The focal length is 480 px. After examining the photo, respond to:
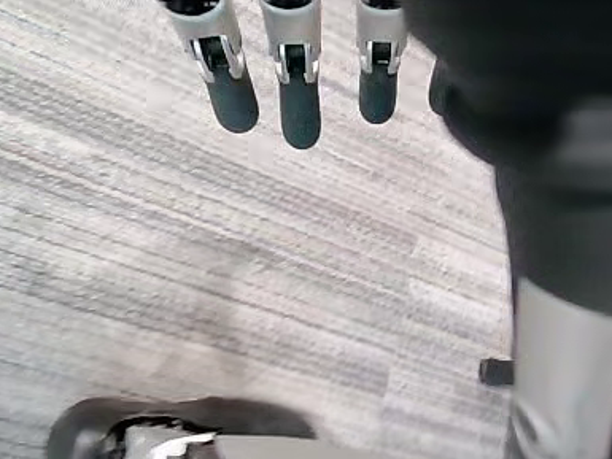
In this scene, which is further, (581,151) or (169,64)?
(169,64)

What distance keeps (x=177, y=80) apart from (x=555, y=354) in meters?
0.41

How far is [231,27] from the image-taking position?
0.427ft

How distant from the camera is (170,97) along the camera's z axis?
40.9 cm

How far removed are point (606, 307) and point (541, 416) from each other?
0.074ft

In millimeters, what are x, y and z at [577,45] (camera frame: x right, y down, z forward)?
(24, -16, 40)

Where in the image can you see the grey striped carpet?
(7, 205)

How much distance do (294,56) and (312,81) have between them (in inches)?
0.53

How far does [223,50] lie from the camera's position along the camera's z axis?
0.14 meters

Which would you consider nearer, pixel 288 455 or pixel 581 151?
pixel 581 151

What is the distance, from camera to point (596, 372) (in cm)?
5.8

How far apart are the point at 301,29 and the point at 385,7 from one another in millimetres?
25

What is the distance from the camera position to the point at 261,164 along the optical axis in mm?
424

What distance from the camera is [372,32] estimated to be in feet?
0.47

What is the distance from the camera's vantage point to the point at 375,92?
0.551 ft

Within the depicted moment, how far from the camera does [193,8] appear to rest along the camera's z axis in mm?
114

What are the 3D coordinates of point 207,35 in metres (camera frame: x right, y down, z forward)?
(-0.026, -0.052, 0.127)

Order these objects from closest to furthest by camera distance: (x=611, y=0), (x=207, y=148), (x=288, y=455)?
1. (x=611, y=0)
2. (x=288, y=455)
3. (x=207, y=148)
